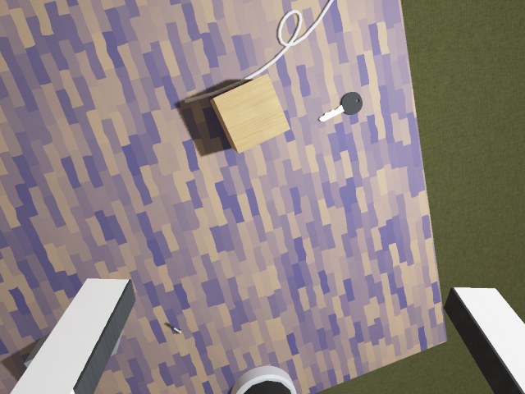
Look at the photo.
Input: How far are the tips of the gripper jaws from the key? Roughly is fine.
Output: 13 in.
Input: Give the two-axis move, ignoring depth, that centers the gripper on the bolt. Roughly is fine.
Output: 5 in left, 10 in down.
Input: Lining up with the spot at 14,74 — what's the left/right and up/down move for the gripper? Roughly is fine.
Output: 10 in left, 1 in up.
